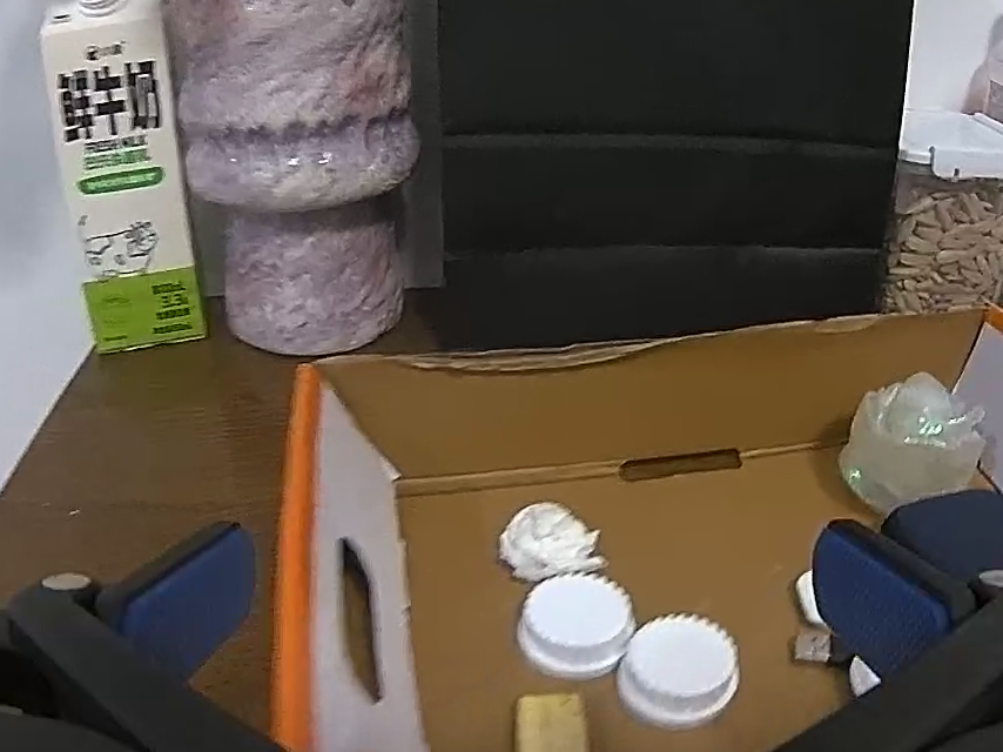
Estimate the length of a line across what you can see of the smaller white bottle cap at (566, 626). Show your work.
True span ≈ 4.1 cm
Opposite edges: (518, 626), (633, 626)
Apparent span = 633 - 518 = 115 px
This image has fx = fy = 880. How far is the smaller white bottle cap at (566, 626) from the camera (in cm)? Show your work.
Depth = focal length · true span / apparent span = 880 · 4.1 / 115 = 31.4 cm
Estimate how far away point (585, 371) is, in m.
0.376
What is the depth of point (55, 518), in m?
0.361
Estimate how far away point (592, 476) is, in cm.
39.7
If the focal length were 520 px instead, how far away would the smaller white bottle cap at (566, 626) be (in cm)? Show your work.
Depth = focal length · true span / apparent span = 520 · 4.1 / 115 = 18.5 cm
